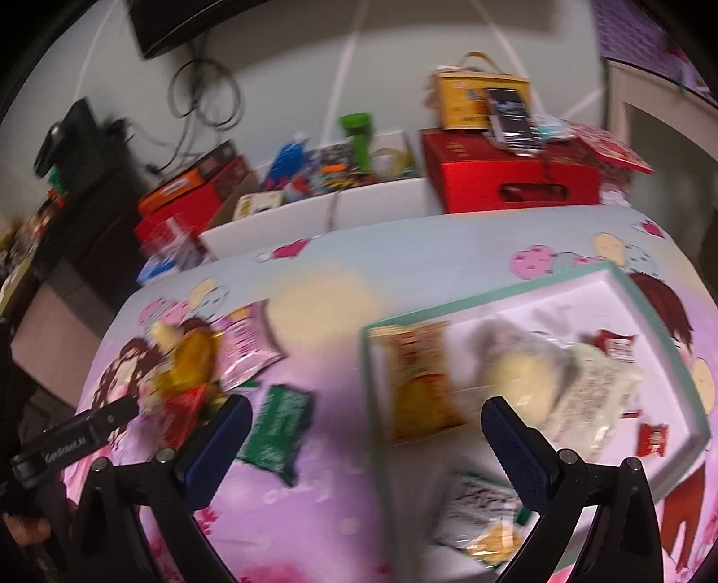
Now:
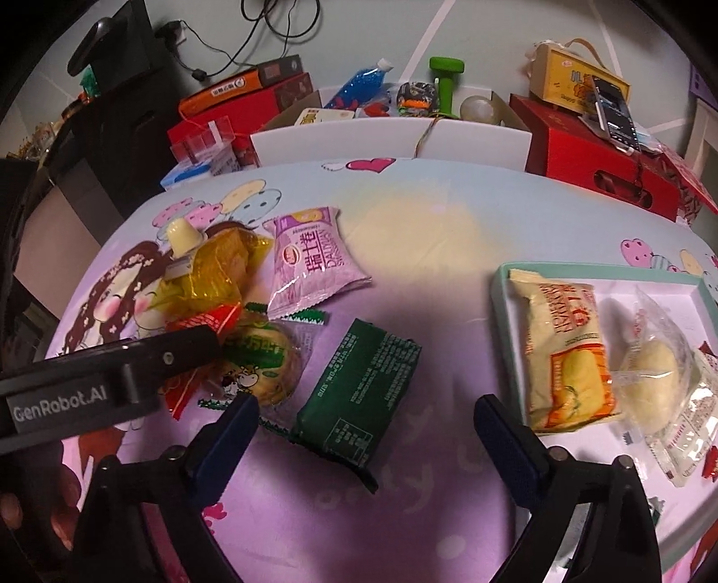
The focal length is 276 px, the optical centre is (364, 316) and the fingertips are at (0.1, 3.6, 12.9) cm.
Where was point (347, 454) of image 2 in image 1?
[270, 465]
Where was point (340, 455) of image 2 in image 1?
[267, 467]
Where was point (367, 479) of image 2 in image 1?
[286, 480]
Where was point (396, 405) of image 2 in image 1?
[298, 434]
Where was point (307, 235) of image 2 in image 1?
[240, 331]
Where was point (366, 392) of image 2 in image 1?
[276, 428]
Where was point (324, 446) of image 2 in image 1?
[257, 462]
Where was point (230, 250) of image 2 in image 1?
[196, 347]
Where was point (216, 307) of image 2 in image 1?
[192, 388]
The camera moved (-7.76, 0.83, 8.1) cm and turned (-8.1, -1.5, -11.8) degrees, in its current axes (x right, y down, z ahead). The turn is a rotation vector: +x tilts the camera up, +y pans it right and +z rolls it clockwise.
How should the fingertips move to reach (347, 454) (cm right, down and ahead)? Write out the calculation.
Match in image 1: (270, 465)
Lens distortion: too large to triangulate
Estimated depth ≈ 11.4 cm
Right of the camera ≈ -0.8 cm
Down from the camera ≈ 6.3 cm
From the fingertips = (right, down, depth) - fingertips = (-0.8, 6.3, 11.4) - (0.1, 3.6, 12.9) = (-0.9, 2.7, -1.5) cm
Would closing now pinch that exact spot? no
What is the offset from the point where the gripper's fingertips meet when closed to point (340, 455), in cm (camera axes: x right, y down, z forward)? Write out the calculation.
Match in image 1: (267, 467)
Lens distortion: too large to triangulate
Estimated depth ≈ 11.4 cm
Right of the camera ≈ -1.1 cm
Down from the camera ≈ 6.4 cm
From the fingertips = (right, down, depth) - fingertips = (-1.1, 6.4, 11.4) - (0.1, 3.6, 12.9) = (-1.2, 2.8, -1.5) cm
Would closing now pinch that exact spot? no
